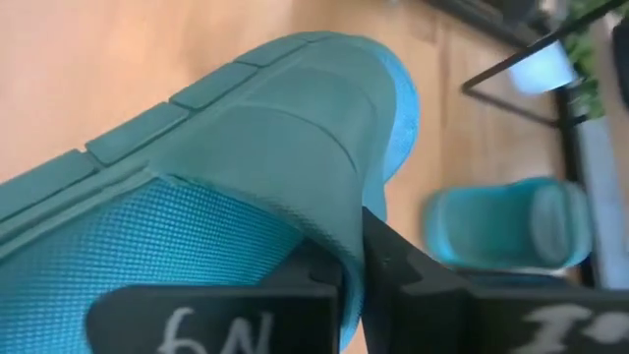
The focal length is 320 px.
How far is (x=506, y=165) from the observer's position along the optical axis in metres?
0.395

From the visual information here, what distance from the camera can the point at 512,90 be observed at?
0.434 m

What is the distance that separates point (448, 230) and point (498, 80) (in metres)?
0.254

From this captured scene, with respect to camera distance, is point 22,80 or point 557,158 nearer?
point 22,80

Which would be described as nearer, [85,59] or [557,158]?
[85,59]

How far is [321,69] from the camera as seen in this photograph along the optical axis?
115mm

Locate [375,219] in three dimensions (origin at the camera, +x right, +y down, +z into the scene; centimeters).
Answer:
(1.8, 1.2, 9.3)

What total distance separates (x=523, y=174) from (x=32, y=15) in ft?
1.674

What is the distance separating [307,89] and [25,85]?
0.217 meters

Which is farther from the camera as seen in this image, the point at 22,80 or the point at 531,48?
the point at 531,48

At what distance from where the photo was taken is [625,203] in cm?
24.5

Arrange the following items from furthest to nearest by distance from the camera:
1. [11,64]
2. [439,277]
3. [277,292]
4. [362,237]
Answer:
[11,64]
[362,237]
[439,277]
[277,292]

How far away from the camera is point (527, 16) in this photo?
44.6 centimetres

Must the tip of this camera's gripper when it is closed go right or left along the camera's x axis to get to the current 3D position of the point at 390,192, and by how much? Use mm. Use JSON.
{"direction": "right", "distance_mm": 63}

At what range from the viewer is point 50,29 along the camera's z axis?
0.221 metres

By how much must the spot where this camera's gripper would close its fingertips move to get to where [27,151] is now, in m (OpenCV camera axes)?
(-0.194, -0.035, 0.091)

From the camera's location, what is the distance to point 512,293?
0.035 m

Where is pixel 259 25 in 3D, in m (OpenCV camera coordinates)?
(-0.051, -0.140, 0.292)

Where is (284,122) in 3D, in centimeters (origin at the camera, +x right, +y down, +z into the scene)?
(-0.9, -1.6, 9.1)

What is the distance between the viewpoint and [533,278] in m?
0.320

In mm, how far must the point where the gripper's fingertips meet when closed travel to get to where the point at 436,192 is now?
257

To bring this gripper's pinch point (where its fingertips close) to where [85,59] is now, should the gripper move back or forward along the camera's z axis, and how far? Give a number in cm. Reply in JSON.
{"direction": "forward", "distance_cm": 11.7}

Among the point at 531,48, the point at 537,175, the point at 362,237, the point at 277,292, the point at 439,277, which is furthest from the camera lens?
the point at 537,175

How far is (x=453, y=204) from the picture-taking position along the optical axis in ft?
0.993

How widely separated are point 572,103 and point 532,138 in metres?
0.106

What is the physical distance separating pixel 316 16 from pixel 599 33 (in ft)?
0.832

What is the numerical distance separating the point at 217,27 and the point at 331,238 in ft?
0.865
